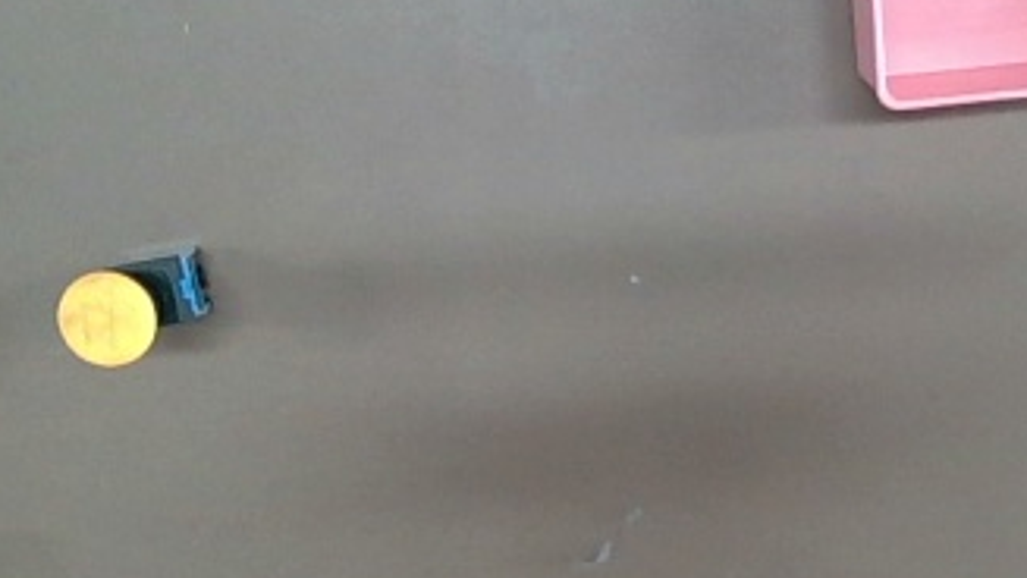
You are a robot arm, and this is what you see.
is the yellow button near (108,321) over 70 millimeters wide
Return a boolean.
false
